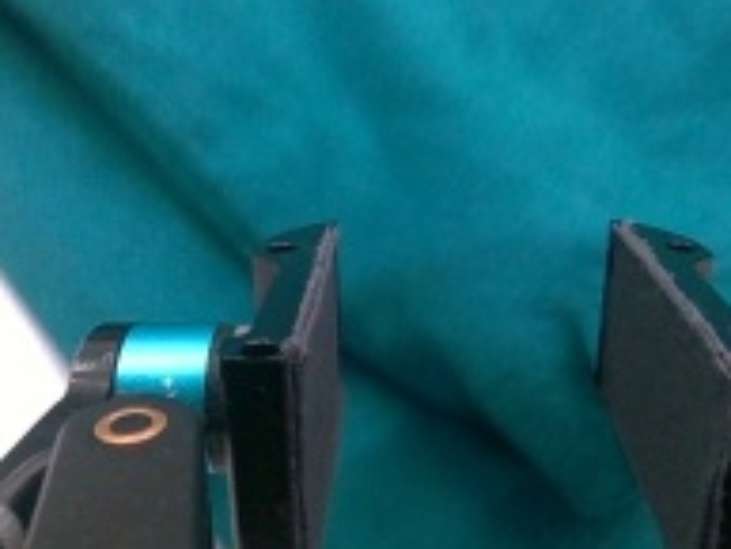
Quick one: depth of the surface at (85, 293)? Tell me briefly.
Its depth is about 111 mm.

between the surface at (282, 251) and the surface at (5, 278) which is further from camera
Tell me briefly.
That's the surface at (5, 278).

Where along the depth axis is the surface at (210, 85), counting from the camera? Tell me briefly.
119 mm from the camera.

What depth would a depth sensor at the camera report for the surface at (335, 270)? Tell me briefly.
I'd estimate 100 mm.

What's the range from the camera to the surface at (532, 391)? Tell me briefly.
It's roughly 104 mm from the lens.

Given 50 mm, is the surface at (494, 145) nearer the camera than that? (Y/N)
N

